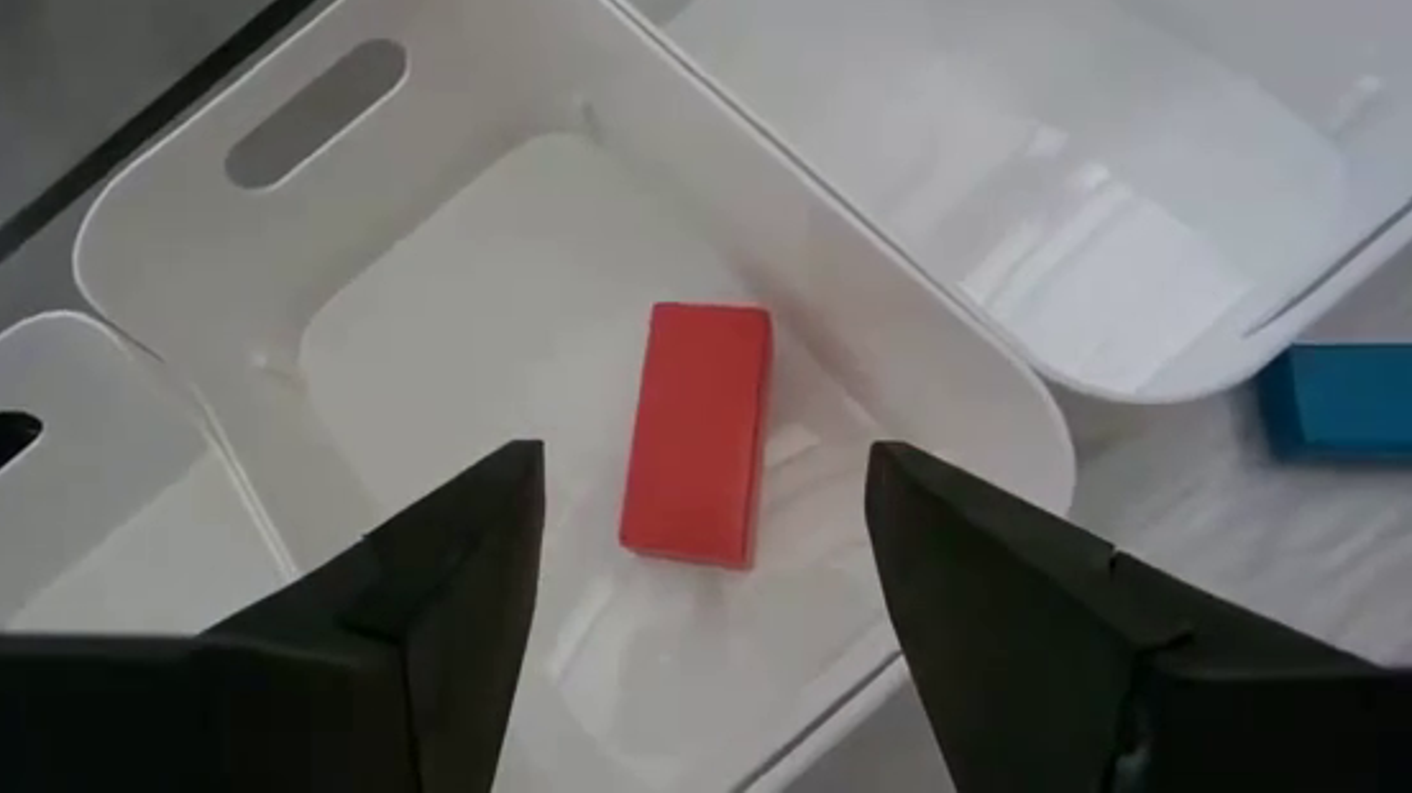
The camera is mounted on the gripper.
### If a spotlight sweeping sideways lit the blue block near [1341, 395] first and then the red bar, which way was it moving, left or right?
Left

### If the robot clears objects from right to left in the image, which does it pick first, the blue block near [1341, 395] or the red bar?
The blue block

